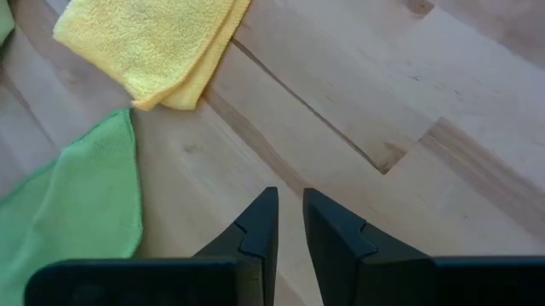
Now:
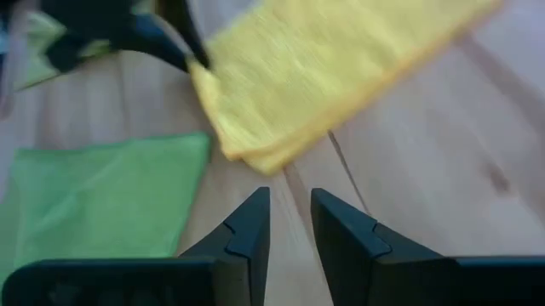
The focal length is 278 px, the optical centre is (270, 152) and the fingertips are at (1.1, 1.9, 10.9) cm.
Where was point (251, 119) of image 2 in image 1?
[153, 61]
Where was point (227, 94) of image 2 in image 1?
[123, 49]
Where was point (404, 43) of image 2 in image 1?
out of view
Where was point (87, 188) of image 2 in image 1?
[40, 218]
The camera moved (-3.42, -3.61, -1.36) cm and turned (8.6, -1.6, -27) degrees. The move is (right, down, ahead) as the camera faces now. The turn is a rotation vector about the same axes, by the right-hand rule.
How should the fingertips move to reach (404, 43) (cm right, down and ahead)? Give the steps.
Same point in image 1: out of view, so can't triangulate
Estimated depth ≈ 22.6 cm
Right of the camera ≈ 11.0 cm
Down from the camera ≈ -9.0 cm
From the fingertips = (right, down, depth) − fingertips = (11.0, -9.0, 22.6) − (1.1, 1.9, 10.9) = (9.9, -10.9, 11.7) cm
Between the fingers? no
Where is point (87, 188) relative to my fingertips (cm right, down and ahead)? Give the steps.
Same point in image 1: (40, 218)
Lens distortion: small
With the camera's turn undone = (40, 218) rotated by (-8.6, 1.6, 27) degrees = (35, 148)
Parallax in x = 35 − 87 = -52 px
Pixels from centre = 35 − 270 = -235 px
Depth = (focal length × move right − pixels from centre × move ahead) / parallax = (278 × (-3.42) − (-235) × (-1.36)) / (-52) = (-950.76 − 319.6) / (-52) = -1270.36 / (-52) = 24.4 cm
Right of the camera ≈ -16.3 cm
Down from the camera ≈ 3.2 cm
From the fingertips = (right, down, depth) − fingertips = (-16.3, 3.2, 24.4) − (1.1, 1.9, 10.9) = (-17.4, 1.3, 13.5) cm
Between the fingers? no
